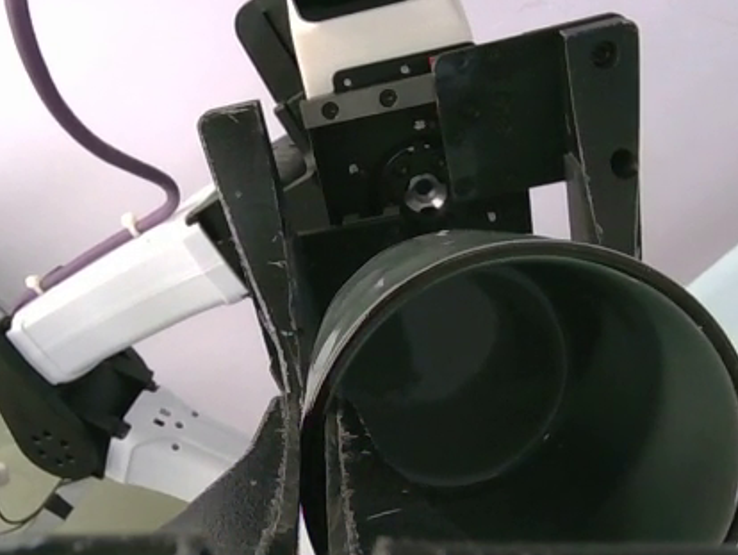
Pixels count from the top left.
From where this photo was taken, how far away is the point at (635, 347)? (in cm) 16.2 cm
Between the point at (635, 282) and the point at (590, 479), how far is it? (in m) 0.061 m
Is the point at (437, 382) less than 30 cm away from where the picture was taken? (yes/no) yes
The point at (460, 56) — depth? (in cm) 23.2 cm
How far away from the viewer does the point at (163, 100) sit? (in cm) 70.1 cm
